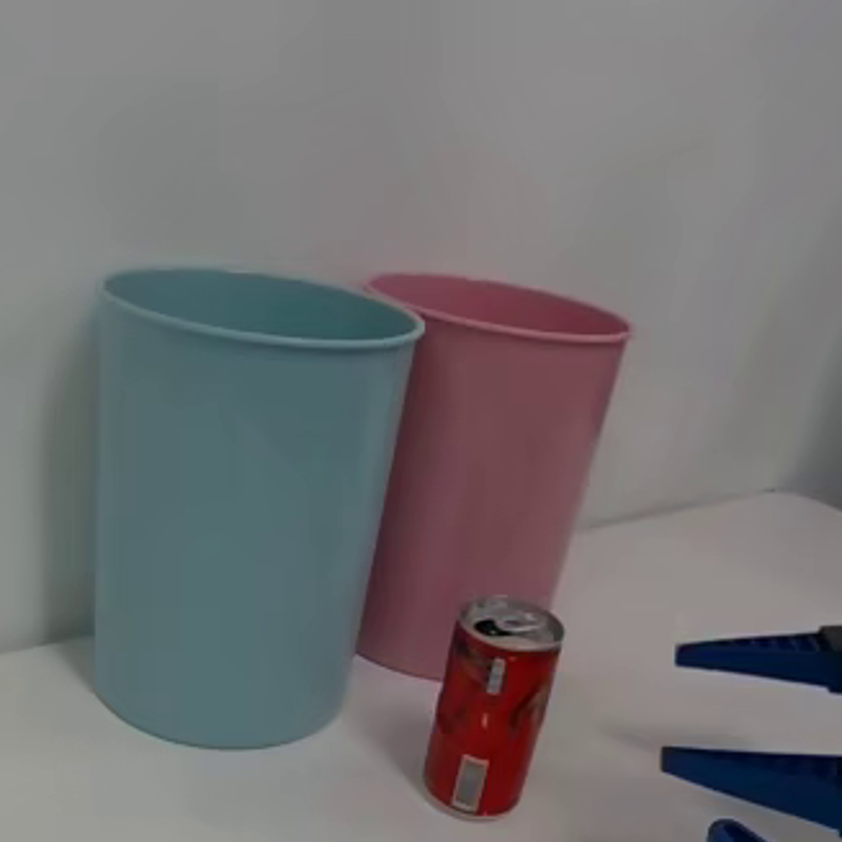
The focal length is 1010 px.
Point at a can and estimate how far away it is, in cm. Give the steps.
Location: (490, 709)
Opposite edges: (463, 814), (516, 602)
Size in the image = √((516 - 463)² + (814 - 602)²) = 219 px
Real size ≈ 10.7 cm
Distance from the camera = focal length × real size / size in the image = 1010 × 10.7 / 219 = 49.3 cm
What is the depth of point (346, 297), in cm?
56.7
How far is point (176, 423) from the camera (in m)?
0.46
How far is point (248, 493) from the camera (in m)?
0.46
